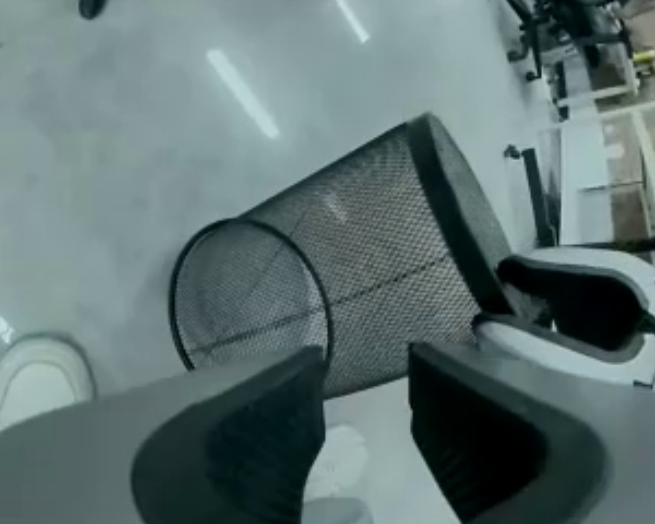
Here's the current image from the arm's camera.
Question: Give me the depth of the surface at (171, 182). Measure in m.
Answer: 0.356 meters

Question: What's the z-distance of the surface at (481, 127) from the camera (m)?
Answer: 0.967 meters

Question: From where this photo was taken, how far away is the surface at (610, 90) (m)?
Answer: 2.035 meters

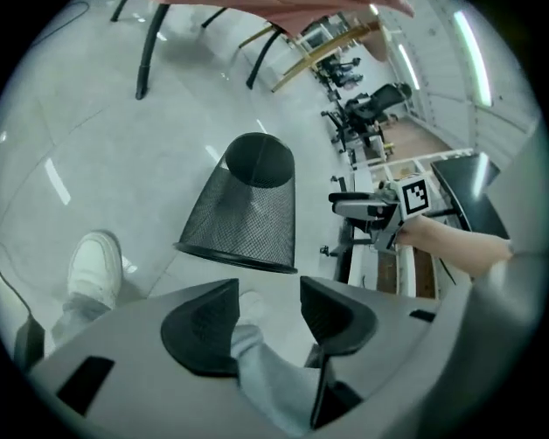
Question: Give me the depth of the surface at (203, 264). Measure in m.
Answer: 0.292 meters

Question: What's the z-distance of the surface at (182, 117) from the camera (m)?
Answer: 0.262 meters

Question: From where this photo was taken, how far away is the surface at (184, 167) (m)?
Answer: 0.276 meters

